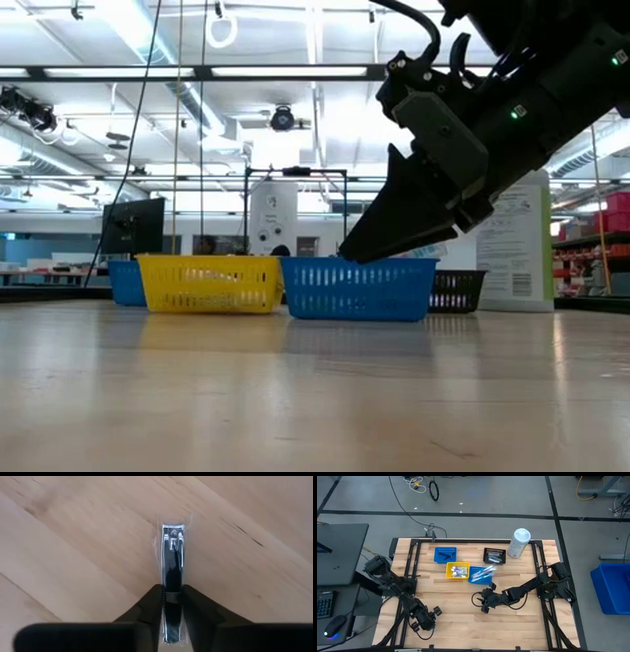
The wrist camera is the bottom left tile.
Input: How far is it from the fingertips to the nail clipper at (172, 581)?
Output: It's 1.5 cm.
